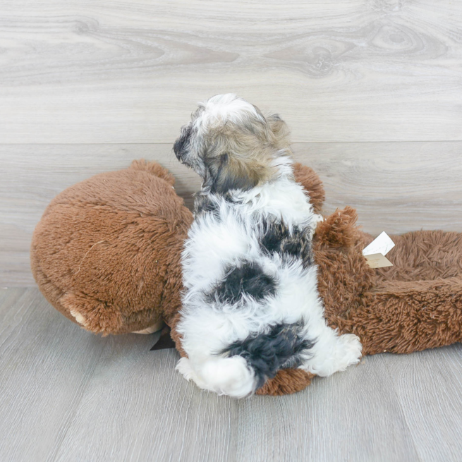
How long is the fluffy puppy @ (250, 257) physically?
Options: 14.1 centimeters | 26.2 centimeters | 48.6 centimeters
26.2 centimeters
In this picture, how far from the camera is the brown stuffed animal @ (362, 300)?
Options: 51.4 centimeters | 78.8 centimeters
51.4 centimeters
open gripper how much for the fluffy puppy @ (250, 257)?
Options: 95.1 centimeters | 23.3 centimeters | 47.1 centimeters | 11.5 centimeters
11.5 centimeters
